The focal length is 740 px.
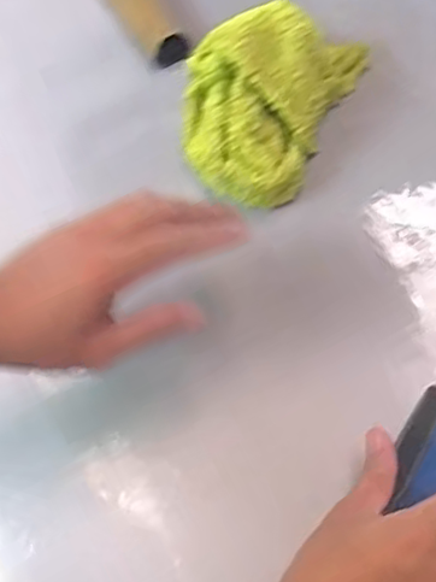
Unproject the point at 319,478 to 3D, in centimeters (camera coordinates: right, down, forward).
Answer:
(6.9, 12.7, 49.0)

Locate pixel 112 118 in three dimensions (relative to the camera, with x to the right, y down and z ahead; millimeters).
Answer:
(-84, -138, 600)

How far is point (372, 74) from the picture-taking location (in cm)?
57.4

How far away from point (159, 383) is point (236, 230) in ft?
0.49

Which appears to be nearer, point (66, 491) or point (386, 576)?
point (386, 576)

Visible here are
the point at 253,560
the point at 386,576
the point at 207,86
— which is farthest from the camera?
the point at 207,86

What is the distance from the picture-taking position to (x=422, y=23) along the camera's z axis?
584 millimetres

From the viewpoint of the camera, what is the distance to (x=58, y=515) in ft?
1.70

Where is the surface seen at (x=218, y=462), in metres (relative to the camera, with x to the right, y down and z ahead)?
(0.001, 0.119, 0.510)

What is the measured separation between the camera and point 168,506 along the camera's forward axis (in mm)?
507

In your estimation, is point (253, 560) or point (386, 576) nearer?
point (386, 576)

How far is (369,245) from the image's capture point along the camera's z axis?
51.5 centimetres

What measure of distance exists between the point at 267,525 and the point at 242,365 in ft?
0.36

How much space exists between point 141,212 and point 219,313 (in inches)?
5.06

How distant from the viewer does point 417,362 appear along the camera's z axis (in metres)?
0.49

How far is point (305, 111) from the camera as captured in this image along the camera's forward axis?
0.52 meters

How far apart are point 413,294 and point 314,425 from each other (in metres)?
0.11

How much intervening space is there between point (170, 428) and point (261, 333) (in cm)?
9.3

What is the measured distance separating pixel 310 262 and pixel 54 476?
0.773 feet

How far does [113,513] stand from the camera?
20.12 inches

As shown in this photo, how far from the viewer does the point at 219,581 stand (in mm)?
487

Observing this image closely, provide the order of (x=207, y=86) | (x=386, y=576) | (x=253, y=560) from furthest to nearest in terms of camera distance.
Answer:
1. (x=207, y=86)
2. (x=253, y=560)
3. (x=386, y=576)

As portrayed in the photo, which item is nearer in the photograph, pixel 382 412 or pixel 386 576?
pixel 386 576
